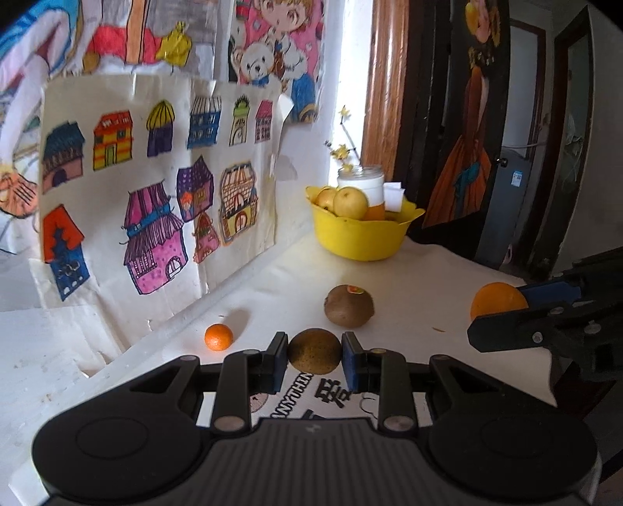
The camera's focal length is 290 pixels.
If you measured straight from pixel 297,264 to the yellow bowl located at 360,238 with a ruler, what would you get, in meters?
Close to 0.117 meters.
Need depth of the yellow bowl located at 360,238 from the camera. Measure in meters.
Somewhere near 0.463 meters.
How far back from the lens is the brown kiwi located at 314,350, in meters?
0.141 meters, roughly.
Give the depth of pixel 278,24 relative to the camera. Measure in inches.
12.1 inches from the camera.
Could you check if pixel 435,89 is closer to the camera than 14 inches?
no
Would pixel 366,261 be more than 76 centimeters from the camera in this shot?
no
